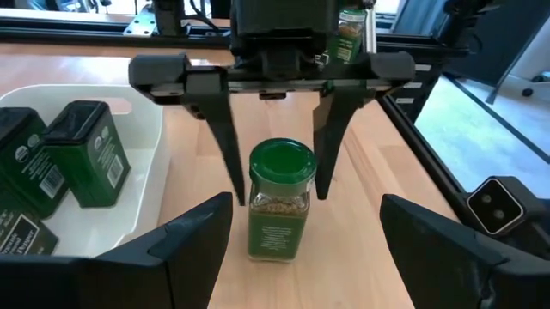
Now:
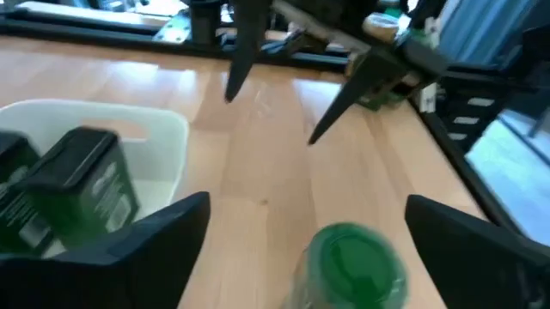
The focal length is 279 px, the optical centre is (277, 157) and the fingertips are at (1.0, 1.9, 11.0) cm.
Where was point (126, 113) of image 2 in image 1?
[111, 92]
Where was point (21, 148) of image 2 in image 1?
[32, 119]
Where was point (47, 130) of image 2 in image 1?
[47, 107]
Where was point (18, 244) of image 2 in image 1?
[39, 194]
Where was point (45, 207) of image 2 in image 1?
[60, 158]
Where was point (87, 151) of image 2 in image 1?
[86, 115]
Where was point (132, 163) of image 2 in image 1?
[120, 131]
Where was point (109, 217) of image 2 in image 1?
[108, 170]
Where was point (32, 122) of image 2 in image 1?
[35, 101]
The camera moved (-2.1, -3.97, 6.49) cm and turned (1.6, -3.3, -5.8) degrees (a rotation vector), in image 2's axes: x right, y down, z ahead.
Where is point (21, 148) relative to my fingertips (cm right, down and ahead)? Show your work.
Match in image 1: (32, 119)
Lens distortion: small
Corrected for the turn = (32, 119) rotated by (-1.6, 3.3, 5.8) degrees = (64, 106)
Parallax in x = 64 − 21 = 43 px
Pixels from centre = 64 − 277 = -213 px
Depth = (focal length × move right − pixels from centre × move ahead) ÷ parallax = (279 × (-2.1) − (-213) × 6.49) ÷ 43 = (-585.9 − (-1382.37)) ÷ 43 = 796.47 ÷ 43 = 18.5 cm
Right of the camera ≈ -17.2 cm
Down from the camera ≈ -0.6 cm
Offset = (right, down, depth) − fingertips = (-17.2, -0.6, 18.5) − (1.0, 1.9, 11.0) = (-18.2, -2.5, 7.5) cm
Between the fingers? no
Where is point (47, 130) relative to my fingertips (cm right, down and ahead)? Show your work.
Match in image 1: (47, 107)
Lens distortion: small
Corrected for the turn = (47, 107) rotated by (-1.6, 3.3, 5.8) degrees = (79, 96)
Parallax in y = 96 − 130 = -34 px
Pixels from centre = 96 − 157 = -61 px
Depth = (focal length × move down − pixels from centre × move ahead) ÷ parallax = (279 × (-3.97) − (-61) × 6.49) ÷ (-34) = (-1107.63 − (-395.89)) ÷ (-34) = -711.74 ÷ (-34) = 20.9 cm
Right of the camera ≈ -17.4 cm
Down from the camera ≈ -2.1 cm
Offset = (right, down, depth) − fingertips = (-17.4, -2.1, 20.9) − (1.0, 1.9, 11.0) = (-18.4, -4.0, 9.9) cm
Between the fingers? no
